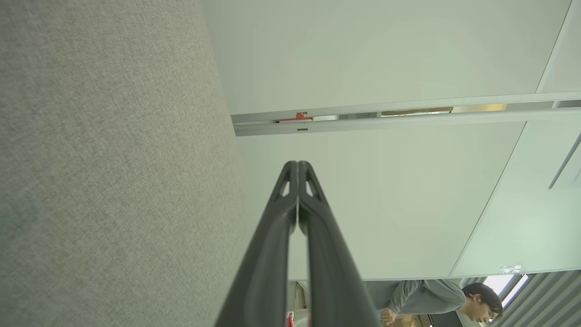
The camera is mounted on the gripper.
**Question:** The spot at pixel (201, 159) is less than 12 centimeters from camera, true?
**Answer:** No

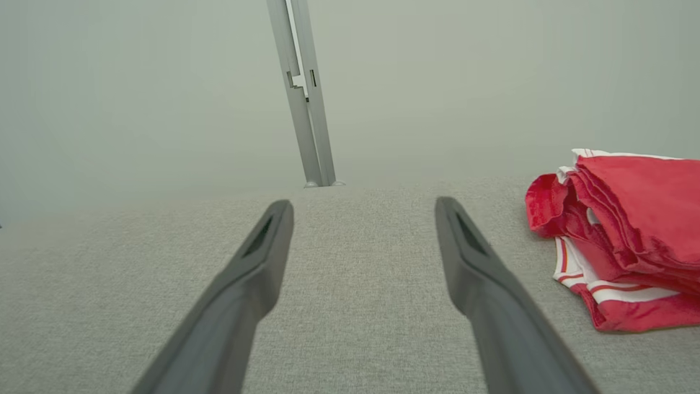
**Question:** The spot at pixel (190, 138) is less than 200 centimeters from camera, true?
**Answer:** Yes

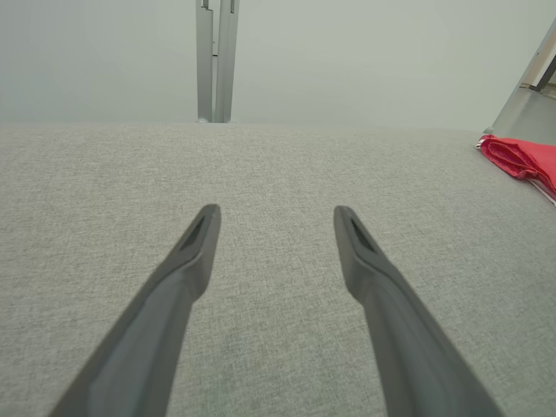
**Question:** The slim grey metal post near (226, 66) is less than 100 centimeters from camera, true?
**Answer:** Yes

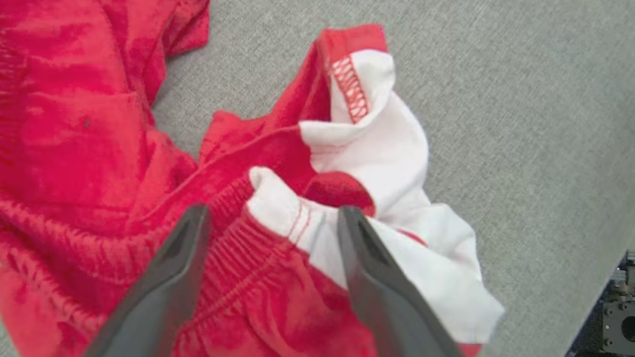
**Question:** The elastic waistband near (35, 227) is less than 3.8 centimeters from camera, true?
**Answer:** No

